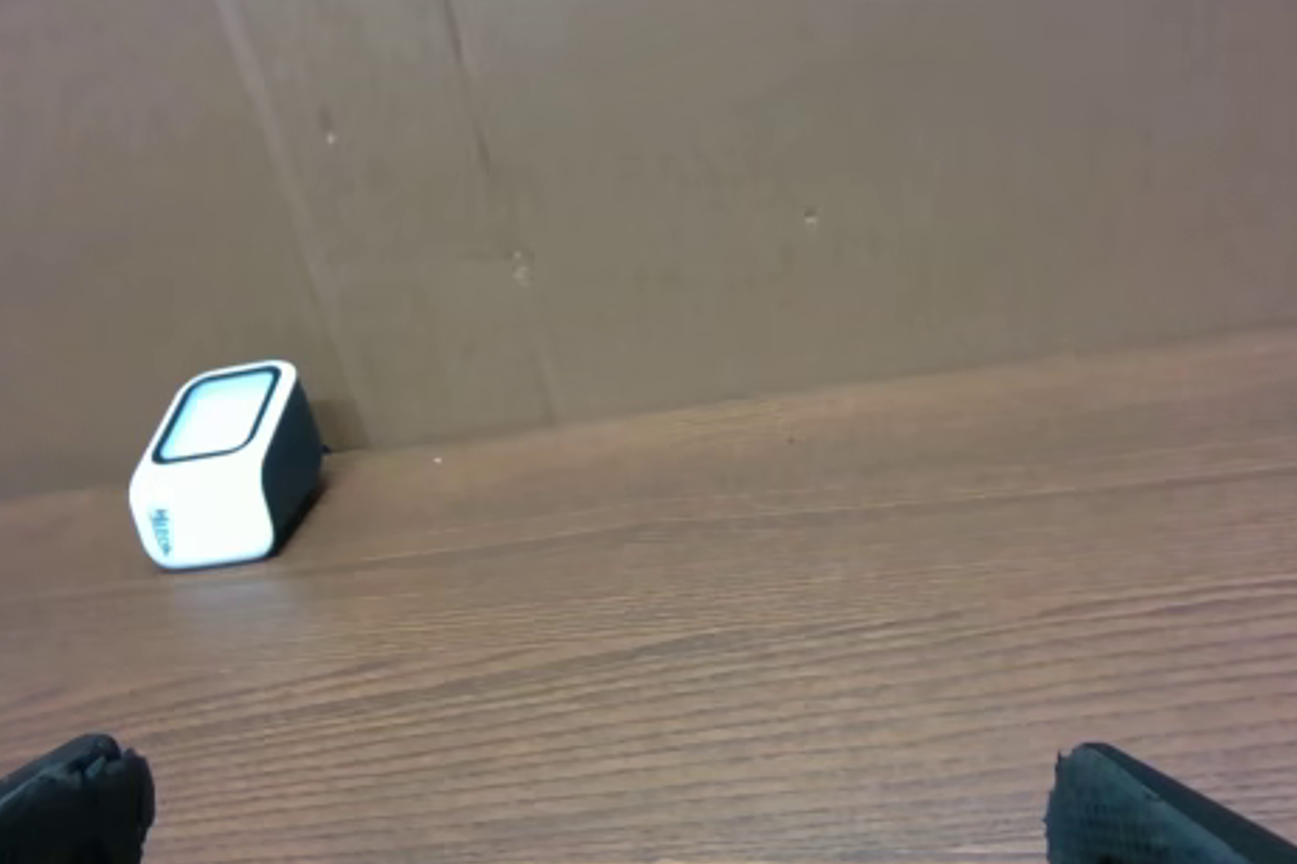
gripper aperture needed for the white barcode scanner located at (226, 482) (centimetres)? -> 12.0 centimetres
